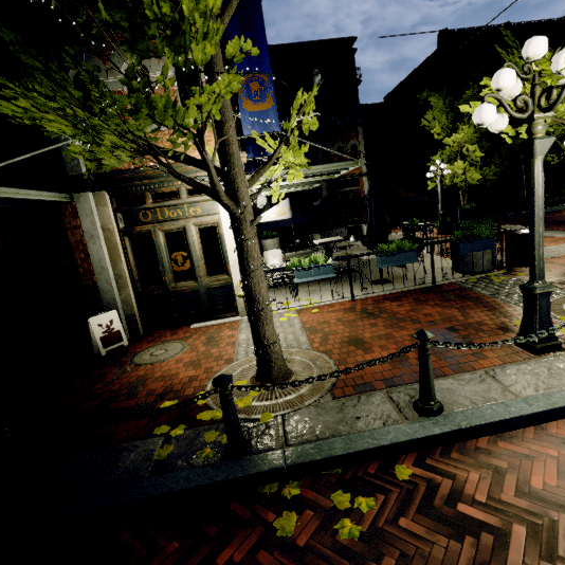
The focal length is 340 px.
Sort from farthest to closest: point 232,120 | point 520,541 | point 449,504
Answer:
point 232,120 > point 449,504 > point 520,541

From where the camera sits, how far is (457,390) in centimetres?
373

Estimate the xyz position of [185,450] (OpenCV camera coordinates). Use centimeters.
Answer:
(-99, 172, 357)

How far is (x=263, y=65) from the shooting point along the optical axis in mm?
6821

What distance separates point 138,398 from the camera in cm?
491

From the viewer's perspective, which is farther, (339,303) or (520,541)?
(339,303)

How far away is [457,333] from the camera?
5179 mm

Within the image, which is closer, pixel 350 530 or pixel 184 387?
pixel 350 530

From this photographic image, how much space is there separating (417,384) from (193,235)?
18.1 ft

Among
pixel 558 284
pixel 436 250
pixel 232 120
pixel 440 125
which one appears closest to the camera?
pixel 232 120

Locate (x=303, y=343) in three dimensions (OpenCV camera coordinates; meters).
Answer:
(0.36, 1.03, 5.78)

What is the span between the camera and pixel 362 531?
2514mm

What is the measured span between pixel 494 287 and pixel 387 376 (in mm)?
4294

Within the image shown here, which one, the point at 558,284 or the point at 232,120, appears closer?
the point at 232,120

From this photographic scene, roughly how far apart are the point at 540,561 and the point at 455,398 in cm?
161

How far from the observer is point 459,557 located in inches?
87.3

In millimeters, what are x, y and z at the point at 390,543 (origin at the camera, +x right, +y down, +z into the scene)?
(772, 1842, 2391)

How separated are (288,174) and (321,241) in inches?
298

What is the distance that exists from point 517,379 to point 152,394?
471 cm

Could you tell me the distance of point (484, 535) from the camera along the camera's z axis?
2.31 m

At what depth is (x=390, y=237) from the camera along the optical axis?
11.3 meters

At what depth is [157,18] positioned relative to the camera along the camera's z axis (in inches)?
82.6

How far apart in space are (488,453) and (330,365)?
7.17ft
